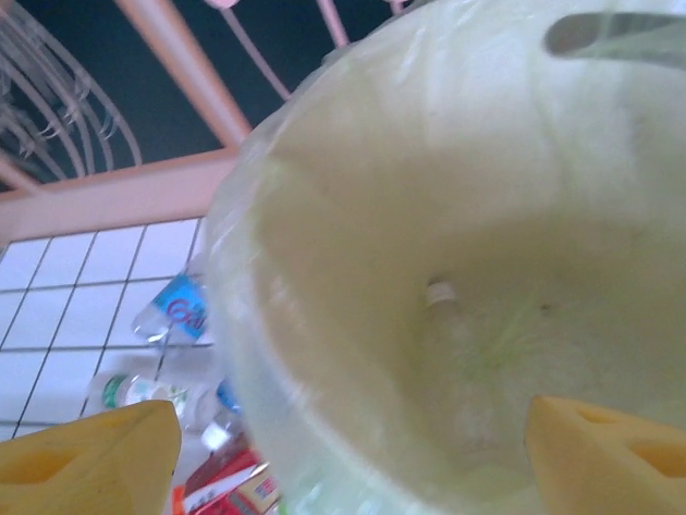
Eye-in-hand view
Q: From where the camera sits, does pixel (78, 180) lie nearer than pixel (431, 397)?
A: No
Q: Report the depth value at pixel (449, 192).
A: 342 mm
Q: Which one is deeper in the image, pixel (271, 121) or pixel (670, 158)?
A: Pixel (670, 158)
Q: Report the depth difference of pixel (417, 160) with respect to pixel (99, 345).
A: -276 mm
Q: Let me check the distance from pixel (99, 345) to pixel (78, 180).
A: 230 mm
